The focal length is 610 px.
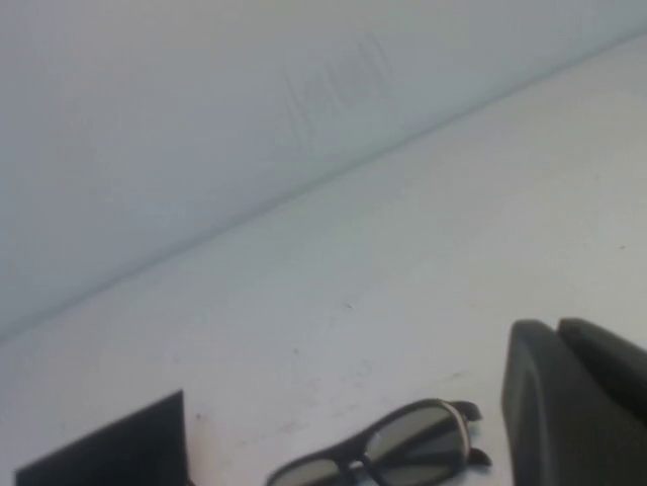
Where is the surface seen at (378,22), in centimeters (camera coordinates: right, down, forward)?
(7.2, -29.7, 78.5)

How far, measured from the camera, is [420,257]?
0.608 m

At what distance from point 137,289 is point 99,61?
37.4cm

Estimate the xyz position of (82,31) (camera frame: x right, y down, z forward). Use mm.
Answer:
(-295, -276, 762)

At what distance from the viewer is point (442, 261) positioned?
1.905 ft

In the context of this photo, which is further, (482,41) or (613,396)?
(482,41)

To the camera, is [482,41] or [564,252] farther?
[482,41]

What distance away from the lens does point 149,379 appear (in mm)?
709

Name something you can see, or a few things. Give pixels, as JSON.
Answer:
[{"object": "glasses", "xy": [379, 452]}]

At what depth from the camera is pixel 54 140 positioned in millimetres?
836

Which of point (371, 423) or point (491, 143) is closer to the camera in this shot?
point (371, 423)

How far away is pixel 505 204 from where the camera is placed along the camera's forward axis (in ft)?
1.993

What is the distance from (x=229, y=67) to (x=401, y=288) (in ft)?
1.315

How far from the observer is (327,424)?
47.1 centimetres

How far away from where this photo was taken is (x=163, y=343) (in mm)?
776

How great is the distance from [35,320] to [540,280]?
0.836 metres

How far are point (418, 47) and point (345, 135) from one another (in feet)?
0.494

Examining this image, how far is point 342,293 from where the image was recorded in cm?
63.2
